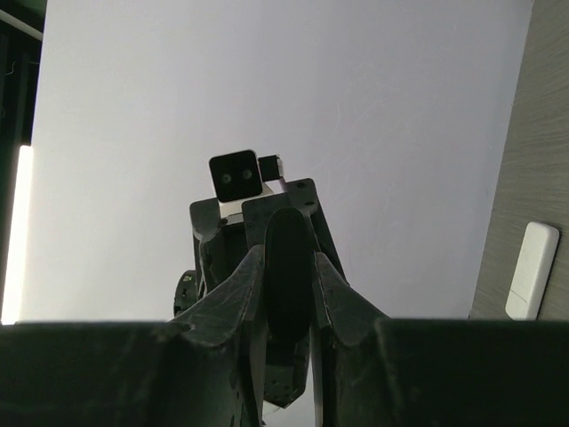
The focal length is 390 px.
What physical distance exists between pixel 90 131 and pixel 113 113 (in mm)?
63

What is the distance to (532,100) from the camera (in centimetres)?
58.1

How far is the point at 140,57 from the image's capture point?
31.20 inches

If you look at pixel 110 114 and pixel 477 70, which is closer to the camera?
pixel 477 70

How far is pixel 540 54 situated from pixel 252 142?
51.5 cm

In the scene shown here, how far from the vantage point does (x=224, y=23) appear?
0.77 metres

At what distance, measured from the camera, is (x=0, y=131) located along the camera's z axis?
224.5 cm

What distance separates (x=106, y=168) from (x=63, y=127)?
0.412 feet

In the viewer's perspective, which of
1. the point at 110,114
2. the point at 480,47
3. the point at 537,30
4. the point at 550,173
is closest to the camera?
the point at 550,173

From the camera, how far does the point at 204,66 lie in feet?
2.56

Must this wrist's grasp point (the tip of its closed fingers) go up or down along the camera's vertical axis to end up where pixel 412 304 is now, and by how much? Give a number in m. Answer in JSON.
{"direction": "down", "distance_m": 0.169}

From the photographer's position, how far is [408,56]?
738 mm

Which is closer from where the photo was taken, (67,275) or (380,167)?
(380,167)

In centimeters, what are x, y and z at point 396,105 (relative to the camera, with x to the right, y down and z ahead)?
(22.1, -21.2, 74.7)

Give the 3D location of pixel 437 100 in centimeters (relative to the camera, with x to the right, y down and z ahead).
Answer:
(30.0, -22.0, 73.9)

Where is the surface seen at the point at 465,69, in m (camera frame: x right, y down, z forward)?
(0.350, -0.278, 0.729)

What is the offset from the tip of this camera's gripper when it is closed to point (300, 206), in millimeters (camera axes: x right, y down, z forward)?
(9, -22, 124)

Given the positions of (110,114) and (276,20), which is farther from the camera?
(110,114)

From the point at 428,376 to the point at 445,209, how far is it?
0.78 metres

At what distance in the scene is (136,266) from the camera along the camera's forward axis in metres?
0.83

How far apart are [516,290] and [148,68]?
30.29 inches

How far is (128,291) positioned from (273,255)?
0.79 m

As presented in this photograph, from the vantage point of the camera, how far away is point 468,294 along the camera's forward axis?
0.76 metres

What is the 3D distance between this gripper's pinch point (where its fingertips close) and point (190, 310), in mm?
66

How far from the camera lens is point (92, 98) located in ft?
2.66

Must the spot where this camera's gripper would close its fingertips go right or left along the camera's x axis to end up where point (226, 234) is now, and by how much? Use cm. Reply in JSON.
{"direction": "left", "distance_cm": 4.7}

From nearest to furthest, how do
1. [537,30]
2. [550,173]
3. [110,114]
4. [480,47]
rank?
[550,173] → [537,30] → [480,47] → [110,114]
